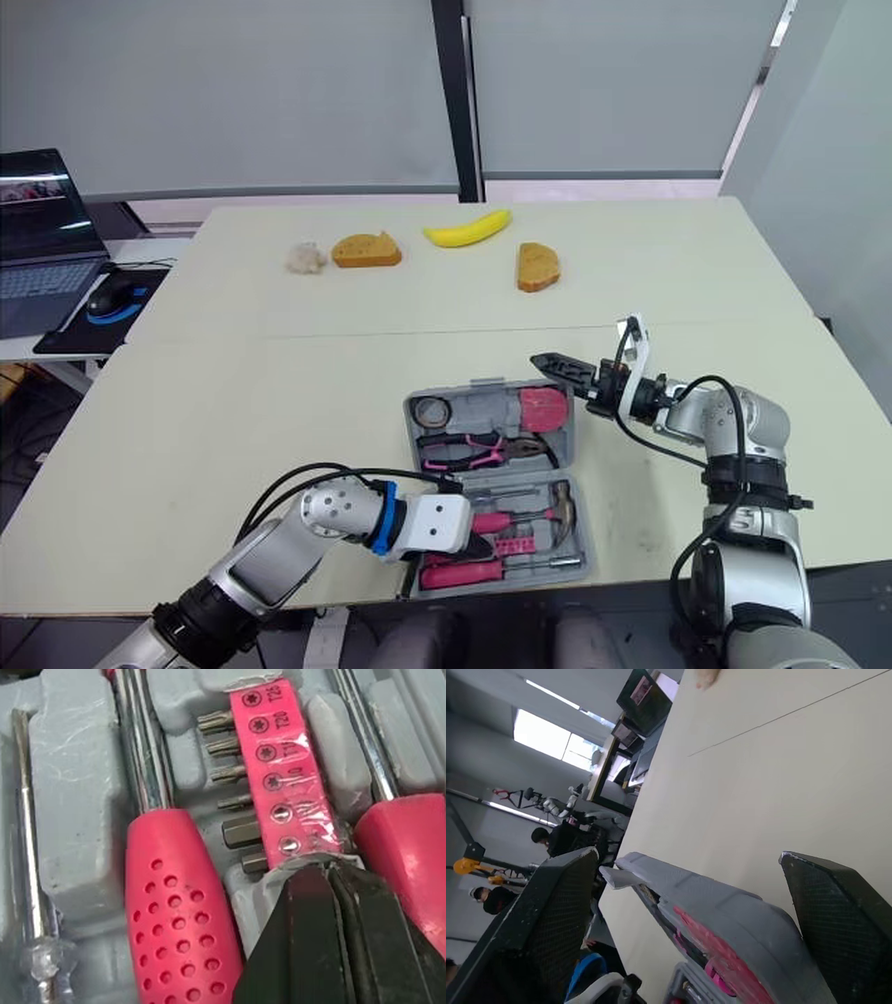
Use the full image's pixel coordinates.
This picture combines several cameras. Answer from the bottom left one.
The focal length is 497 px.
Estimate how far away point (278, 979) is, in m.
0.065
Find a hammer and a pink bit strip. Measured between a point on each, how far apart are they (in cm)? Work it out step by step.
Hammer: at (145, 779), depth ~ 11.4 cm
Pink bit strip: at (265, 761), depth ~ 11.1 cm
Gap across the image ~ 2.8 cm
Depth gap = 11.4 - 11.1 = 0.3 cm
Straight-line distance = sqrt(gap across the image**2 + depth gap**2) = sqrt(2.8**2 + 0.3**2) = 2.8 cm
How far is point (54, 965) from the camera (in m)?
0.102
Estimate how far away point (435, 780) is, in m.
0.108
